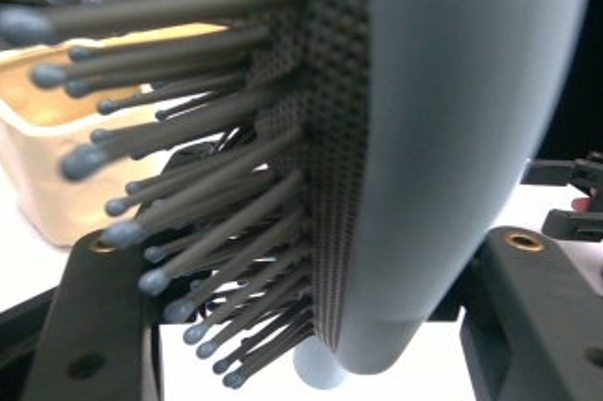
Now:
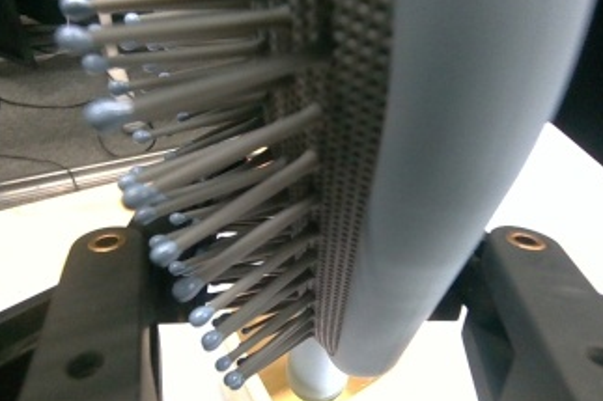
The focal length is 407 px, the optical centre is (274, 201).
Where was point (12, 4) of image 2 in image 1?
out of view
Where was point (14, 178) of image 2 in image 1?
out of view
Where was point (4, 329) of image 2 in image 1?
on the gripper
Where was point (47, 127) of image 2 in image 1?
out of view
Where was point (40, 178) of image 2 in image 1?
out of view
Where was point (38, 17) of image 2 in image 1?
out of view
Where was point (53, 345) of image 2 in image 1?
on the gripper
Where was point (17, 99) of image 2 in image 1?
out of view
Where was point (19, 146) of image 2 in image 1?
out of view
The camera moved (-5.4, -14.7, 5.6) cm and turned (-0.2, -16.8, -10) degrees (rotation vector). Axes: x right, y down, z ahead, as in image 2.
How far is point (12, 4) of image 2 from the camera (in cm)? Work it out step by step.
Same point in image 1: out of view, so can't triangulate
Depth by eye ≈ 120.8 cm
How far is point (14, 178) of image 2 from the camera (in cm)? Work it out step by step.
Same point in image 1: out of view, so can't triangulate
Depth by eye ≈ 118.5 cm
